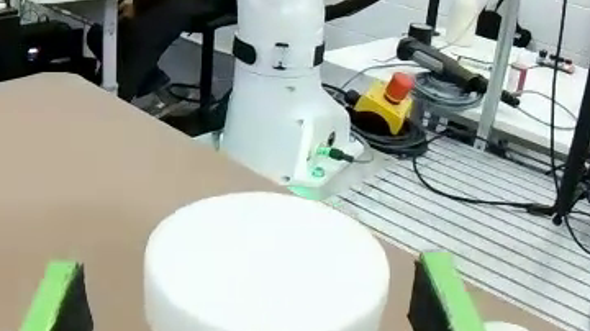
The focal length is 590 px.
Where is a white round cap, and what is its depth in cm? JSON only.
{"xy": [266, 284], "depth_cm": 11.2}
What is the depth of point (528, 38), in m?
2.215
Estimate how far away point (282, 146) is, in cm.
74.4
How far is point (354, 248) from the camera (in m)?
0.123
